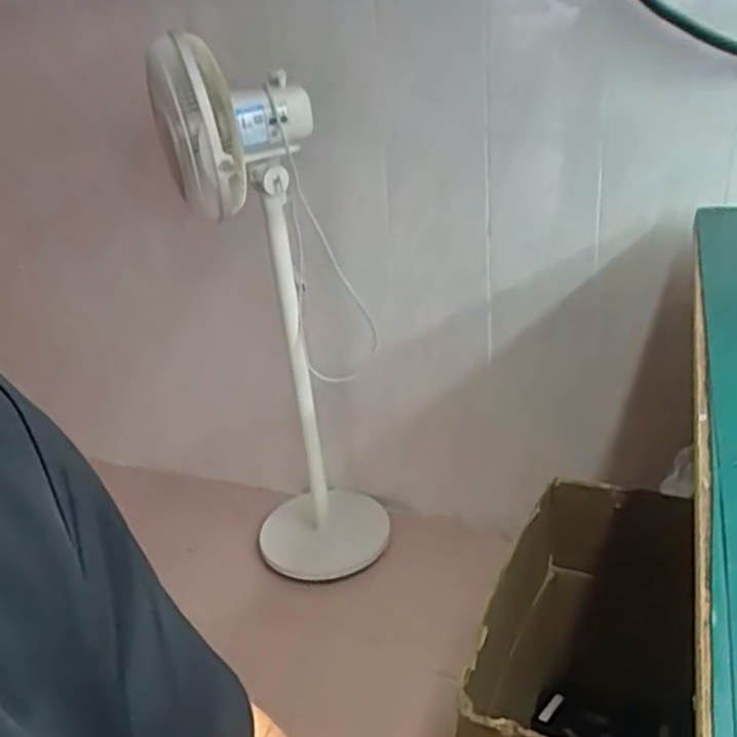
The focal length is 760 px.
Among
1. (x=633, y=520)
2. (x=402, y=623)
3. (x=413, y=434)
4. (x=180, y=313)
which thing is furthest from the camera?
(x=413, y=434)

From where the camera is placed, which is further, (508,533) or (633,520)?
(508,533)

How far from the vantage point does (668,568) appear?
106.5cm

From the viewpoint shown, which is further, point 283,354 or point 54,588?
point 283,354

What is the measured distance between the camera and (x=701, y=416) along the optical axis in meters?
0.67

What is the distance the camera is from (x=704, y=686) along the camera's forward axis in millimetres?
417

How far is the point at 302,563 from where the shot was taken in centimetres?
167.8

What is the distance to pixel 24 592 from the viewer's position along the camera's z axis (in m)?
0.23

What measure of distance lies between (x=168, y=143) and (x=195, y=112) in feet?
0.35

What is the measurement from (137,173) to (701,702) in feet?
5.26

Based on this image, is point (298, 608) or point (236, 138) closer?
point (236, 138)

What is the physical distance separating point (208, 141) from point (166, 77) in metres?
0.11

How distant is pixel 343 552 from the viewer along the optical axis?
5.521 ft

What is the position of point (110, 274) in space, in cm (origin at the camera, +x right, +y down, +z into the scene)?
(-61.0, -22.2, 180.5)

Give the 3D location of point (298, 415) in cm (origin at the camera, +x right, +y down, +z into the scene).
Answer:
(-15.1, 10.0, 163.9)

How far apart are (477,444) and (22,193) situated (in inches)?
50.43

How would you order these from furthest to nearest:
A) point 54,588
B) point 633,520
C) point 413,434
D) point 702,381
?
point 413,434 → point 633,520 → point 702,381 → point 54,588

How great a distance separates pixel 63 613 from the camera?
0.25 meters

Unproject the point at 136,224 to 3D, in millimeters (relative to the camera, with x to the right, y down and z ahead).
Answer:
(-525, -326, 1726)

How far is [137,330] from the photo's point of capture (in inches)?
71.69

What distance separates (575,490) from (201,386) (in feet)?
3.12

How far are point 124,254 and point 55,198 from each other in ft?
0.83

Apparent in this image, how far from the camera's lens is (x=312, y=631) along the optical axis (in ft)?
5.32
